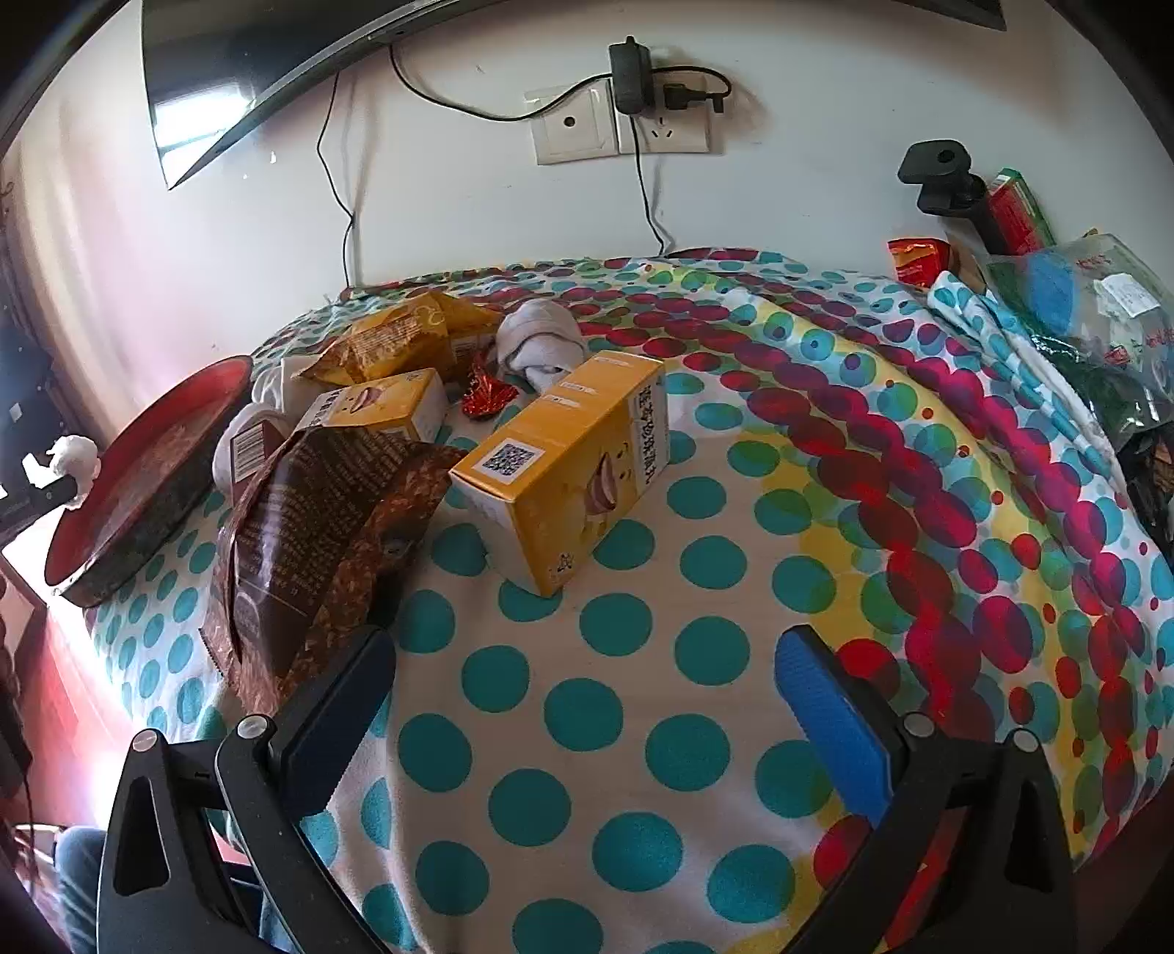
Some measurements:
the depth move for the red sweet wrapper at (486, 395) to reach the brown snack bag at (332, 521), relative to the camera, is closer
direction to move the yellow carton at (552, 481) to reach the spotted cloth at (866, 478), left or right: right
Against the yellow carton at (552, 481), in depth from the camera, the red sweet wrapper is farther.
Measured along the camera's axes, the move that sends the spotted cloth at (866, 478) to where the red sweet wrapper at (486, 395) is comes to 18 cm left, 5 cm up and 7 cm forward.
